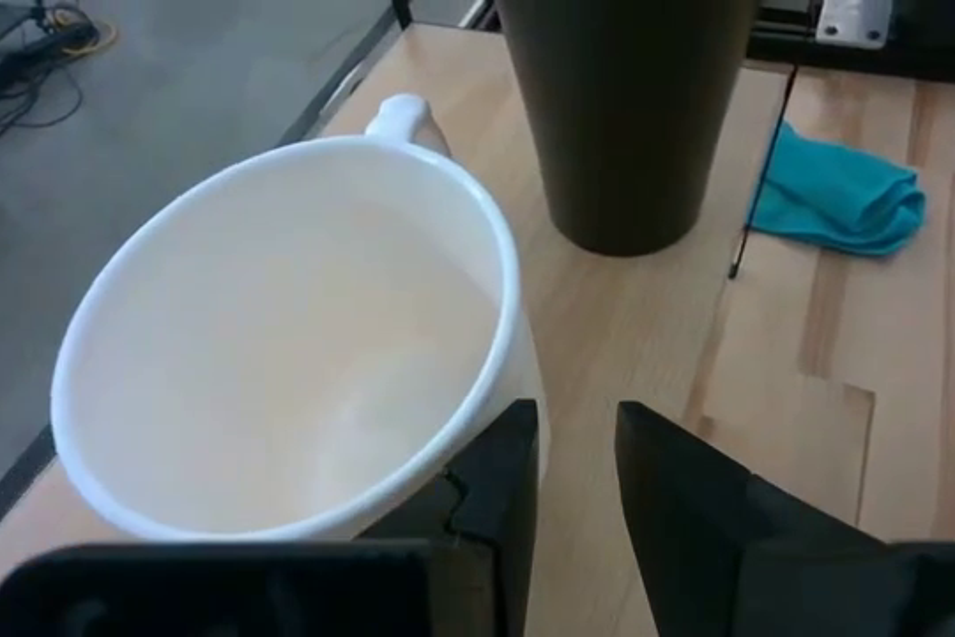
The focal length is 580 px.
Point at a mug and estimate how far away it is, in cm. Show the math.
Location: (506, 399)
Opposite edges: (57, 442), (517, 259)
Size in pixels = √((517 − 57)² + (442 − 259)²) = 495 px
Physical size ≈ 8.5 cm
Distance from the camera = focal length × physical size / size in pixels = 580 × 8.5 / 495 = 10.0 cm
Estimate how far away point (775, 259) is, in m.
0.37
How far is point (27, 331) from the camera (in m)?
1.58
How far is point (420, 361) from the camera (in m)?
0.17
